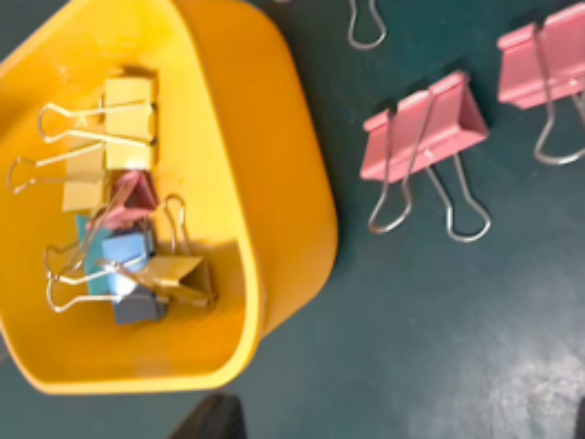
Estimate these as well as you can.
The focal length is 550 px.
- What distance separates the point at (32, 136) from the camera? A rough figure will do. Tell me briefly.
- 15 inches, roughly.
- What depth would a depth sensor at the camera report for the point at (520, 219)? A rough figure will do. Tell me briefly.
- About 8 inches from the camera.
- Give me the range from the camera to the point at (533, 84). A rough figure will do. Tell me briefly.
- The point at (533, 84) sits about 7 inches away.
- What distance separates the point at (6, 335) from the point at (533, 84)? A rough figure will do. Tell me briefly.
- Just about 13 inches.
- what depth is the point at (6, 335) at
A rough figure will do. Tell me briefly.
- I'd estimate 15 inches.
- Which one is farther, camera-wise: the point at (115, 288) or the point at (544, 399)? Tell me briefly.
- The point at (115, 288) is deeper.
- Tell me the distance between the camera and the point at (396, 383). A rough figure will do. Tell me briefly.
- Estimated at 10 inches.
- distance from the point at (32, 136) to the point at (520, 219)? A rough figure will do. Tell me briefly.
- They're about 13 inches apart.
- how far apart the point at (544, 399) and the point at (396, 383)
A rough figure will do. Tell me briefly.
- About 3 inches apart.
